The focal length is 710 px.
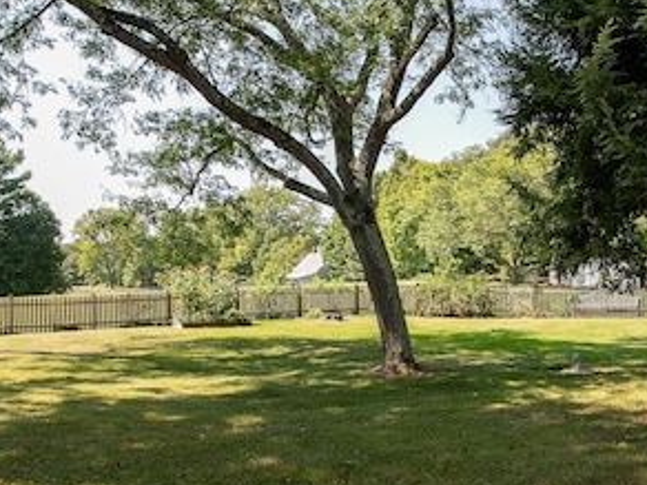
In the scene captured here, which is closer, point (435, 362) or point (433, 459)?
point (433, 459)

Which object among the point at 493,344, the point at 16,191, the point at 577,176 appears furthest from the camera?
the point at 16,191

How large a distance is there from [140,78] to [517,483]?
921 cm

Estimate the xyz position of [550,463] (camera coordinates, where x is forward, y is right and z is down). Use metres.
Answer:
(5.31, 1.75, 1.71)

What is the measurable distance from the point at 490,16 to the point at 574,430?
722cm

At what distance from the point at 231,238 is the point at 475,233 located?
23222mm

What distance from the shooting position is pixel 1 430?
6.81 m

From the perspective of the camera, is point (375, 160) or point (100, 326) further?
point (100, 326)

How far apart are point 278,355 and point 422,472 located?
859 centimetres

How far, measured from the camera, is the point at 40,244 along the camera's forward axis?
3520 cm

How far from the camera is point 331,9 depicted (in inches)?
374

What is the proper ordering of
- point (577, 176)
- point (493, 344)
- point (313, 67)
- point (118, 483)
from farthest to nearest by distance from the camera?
point (493, 344)
point (313, 67)
point (577, 176)
point (118, 483)

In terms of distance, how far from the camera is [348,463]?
5423mm

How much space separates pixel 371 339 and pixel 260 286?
9713 millimetres

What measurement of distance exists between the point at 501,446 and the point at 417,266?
4076cm

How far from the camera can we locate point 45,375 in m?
11.0

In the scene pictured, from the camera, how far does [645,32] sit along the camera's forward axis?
5386mm

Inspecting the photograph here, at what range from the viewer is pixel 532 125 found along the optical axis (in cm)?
655

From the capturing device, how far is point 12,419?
7392 millimetres

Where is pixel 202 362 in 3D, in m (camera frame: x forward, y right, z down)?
(12.63, -2.14, 2.15)

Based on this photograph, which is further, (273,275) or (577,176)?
(273,275)

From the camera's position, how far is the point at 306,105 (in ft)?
34.4

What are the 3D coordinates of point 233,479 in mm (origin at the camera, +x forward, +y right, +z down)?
(5068, -646, 1725)
